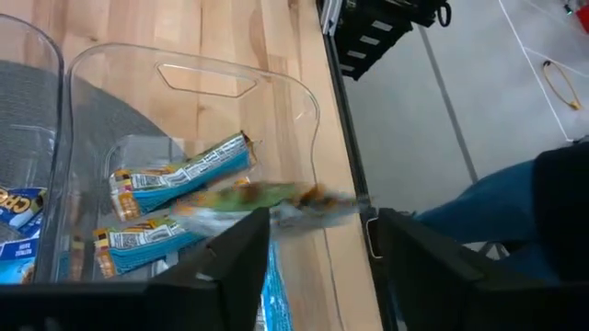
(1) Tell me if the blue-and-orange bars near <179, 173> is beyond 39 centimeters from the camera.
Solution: no
